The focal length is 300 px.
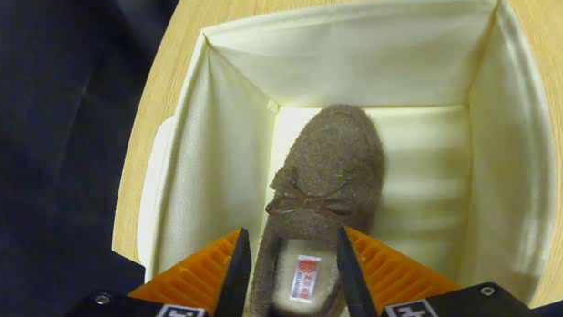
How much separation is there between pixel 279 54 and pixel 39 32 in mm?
721

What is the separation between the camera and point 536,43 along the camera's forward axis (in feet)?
0.770

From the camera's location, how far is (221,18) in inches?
17.09

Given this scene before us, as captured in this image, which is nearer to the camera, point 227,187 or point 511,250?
point 511,250

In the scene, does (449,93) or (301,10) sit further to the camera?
(449,93)

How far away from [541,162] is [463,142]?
147 mm

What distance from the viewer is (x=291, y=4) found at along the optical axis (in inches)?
15.17

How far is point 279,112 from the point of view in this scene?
298mm

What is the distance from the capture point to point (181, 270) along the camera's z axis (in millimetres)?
109

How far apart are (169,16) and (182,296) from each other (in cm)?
104.8

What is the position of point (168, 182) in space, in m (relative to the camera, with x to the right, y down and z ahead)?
(-0.069, 0.019, 0.175)

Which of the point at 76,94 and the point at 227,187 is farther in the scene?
the point at 76,94

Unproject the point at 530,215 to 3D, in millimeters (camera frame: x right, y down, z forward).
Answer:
(116, 38, 103)

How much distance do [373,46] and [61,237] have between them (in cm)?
82.9

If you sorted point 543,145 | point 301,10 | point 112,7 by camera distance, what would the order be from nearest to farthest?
point 543,145
point 301,10
point 112,7

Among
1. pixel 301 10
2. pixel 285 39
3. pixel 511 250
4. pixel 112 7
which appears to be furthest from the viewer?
pixel 112 7

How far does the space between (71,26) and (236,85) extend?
71.6cm

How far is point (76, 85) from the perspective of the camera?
25.19 inches

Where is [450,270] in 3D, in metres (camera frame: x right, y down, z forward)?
(0.150, 0.124, 0.225)

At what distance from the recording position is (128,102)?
31.93 inches

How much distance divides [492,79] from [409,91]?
0.264ft

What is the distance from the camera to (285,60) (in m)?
0.207

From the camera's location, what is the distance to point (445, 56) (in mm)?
172
